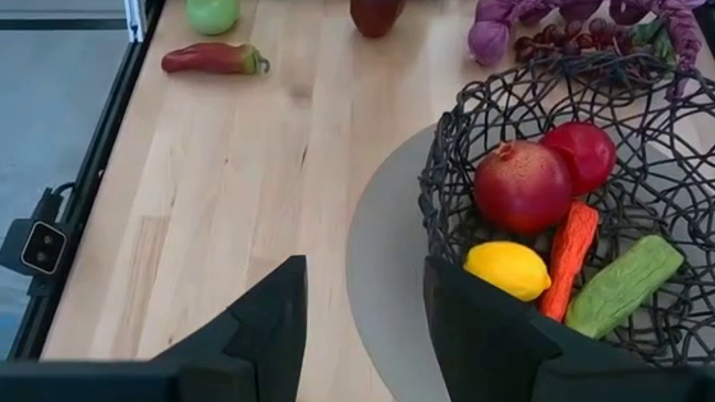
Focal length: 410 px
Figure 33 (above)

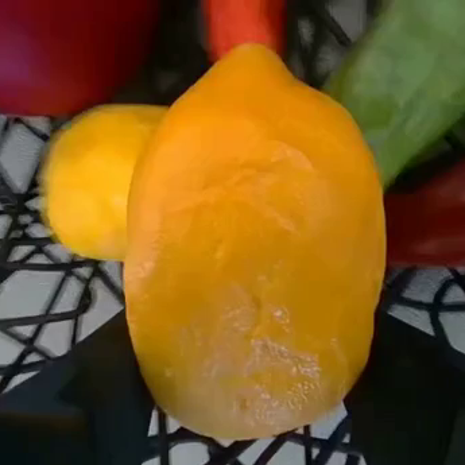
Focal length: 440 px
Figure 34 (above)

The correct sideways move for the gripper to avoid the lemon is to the right.
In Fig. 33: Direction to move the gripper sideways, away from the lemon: left.
